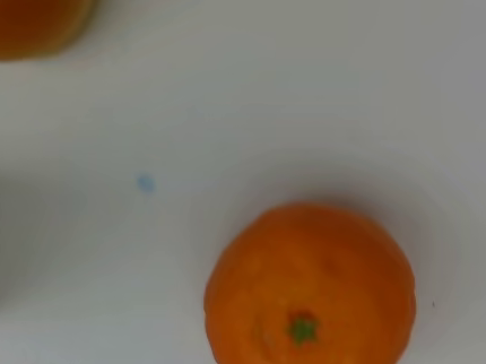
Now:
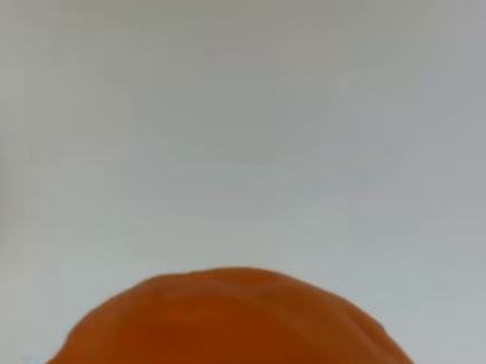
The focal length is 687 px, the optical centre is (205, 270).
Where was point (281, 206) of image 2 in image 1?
[418, 34]
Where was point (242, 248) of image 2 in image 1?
[369, 74]
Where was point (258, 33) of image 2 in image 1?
out of view
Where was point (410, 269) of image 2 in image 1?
out of view
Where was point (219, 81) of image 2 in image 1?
out of view
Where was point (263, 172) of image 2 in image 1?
out of view
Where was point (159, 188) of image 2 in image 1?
out of view
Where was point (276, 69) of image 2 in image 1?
out of view
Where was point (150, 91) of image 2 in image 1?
out of view
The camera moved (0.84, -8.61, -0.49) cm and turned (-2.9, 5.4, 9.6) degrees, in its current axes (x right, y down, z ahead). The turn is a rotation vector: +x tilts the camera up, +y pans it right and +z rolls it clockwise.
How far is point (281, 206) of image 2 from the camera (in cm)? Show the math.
Same point in image 1: (418, 34)
Lens distortion: small
Corrected for the turn = (418, 34) rotated by (2.9, -5.4, -9.6) degrees = (308, -27)
Shift in y = -27 − 206 = -233 px
Pixels from centre = -27 − 270 = -297 px
Depth = (focal length × move down − pixels from centre × move ahead) ÷ shift = (687 × (-8.61) − (-297) × (-0.49)) ÷ (-233) = (-5915.07 − 145.53) ÷ (-233) = -6060.6 ÷ (-233) = 26.0 cm
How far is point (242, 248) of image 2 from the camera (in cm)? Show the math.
Same point in image 1: (369, 74)
Lens distortion: small
Corrected for the turn = (369, 74) rotated by (2.9, -5.4, -9.6) degrees = (267, 20)
Shift in y = 20 − 248 = -228 px
Pixels from centre = 20 − 270 = -250 px
Depth = (focal length × move down − pixels from centre × move ahead) ÷ shift = (687 × (-8.61) − (-250) × (-0.49)) ÷ (-228) = (-5915.07 − 122.5) ÷ (-228) = -6037.57 ÷ (-228) = 26.5 cm
